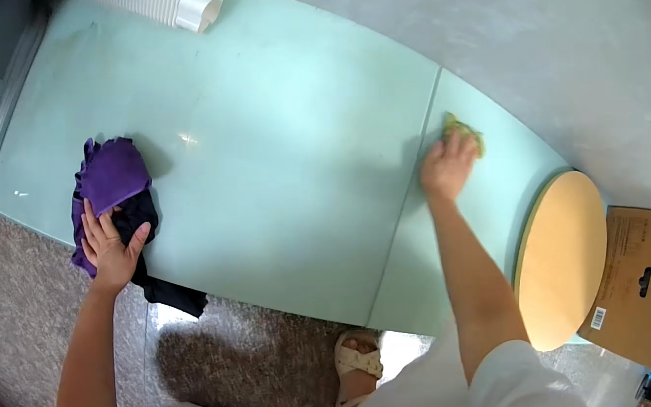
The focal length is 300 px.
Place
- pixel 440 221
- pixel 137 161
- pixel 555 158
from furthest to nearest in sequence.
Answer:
pixel 555 158 → pixel 440 221 → pixel 137 161

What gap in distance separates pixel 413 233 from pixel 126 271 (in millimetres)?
441

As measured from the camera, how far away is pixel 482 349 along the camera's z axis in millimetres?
257

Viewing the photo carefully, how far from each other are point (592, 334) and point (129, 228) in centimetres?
114.5

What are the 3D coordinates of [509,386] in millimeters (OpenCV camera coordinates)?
(143, 143, 172)

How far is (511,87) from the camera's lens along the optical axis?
462 millimetres

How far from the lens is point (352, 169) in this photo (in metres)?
0.47

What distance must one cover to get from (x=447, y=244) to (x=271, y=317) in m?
0.34

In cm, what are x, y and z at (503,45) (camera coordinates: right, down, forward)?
(26.4, -26.1, 36.5)

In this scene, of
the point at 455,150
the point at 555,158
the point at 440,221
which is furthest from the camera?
the point at 555,158

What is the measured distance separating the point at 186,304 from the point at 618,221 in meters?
1.16

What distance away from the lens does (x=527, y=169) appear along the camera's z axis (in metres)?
0.55

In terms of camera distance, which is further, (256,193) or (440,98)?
(440,98)

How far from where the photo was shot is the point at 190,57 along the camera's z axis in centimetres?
40.0

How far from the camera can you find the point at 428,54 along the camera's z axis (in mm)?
481

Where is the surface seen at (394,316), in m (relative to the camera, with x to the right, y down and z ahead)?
(0.115, 0.189, 0.471)

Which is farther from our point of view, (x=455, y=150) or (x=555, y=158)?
(x=555, y=158)

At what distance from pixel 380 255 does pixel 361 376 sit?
24.1 centimetres

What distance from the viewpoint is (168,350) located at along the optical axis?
0.47m

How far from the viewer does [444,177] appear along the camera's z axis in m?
0.43

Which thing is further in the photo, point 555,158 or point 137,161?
point 555,158

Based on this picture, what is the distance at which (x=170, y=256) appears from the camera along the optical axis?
41.6cm

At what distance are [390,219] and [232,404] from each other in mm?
489
